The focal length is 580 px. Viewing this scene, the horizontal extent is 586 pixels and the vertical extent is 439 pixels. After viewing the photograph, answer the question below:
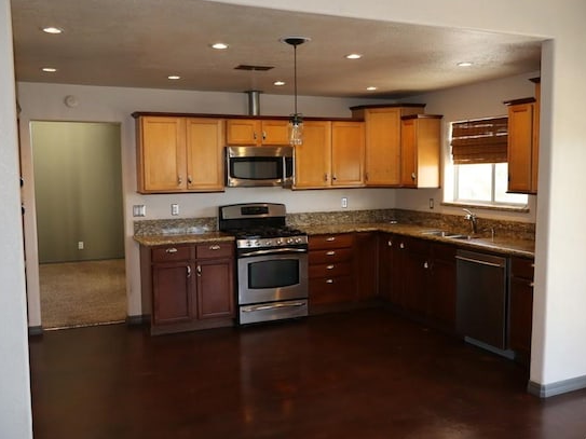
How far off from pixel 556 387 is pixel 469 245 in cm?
140

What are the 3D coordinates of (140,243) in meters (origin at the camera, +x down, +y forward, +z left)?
(0.23, 5.68, 1.48)

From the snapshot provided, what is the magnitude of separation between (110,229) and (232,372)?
20.2ft

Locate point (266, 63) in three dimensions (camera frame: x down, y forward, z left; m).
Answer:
(-1.25, 4.66, 0.22)

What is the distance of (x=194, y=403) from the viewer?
400 centimetres

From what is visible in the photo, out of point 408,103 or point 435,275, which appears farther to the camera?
point 408,103

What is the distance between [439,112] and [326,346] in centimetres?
297

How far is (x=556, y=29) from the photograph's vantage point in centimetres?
380

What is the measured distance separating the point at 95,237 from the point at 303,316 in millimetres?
5195

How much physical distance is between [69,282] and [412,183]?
501cm

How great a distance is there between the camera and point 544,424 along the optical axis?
3592mm

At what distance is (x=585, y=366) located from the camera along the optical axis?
4155 mm

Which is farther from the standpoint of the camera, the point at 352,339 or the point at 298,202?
the point at 298,202

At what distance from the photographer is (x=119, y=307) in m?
6.79

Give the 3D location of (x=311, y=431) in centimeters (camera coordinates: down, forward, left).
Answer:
(130, 354, -11)

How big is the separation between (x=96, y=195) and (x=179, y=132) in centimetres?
463

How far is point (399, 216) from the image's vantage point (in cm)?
726

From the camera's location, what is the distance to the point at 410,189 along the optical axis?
7001 mm

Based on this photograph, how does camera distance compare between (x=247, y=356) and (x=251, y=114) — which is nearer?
(x=247, y=356)

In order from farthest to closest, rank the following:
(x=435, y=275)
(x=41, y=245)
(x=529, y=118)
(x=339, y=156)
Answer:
(x=41, y=245), (x=339, y=156), (x=435, y=275), (x=529, y=118)

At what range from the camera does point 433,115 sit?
251 inches

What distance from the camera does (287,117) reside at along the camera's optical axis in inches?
253

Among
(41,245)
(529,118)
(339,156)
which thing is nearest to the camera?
(529,118)
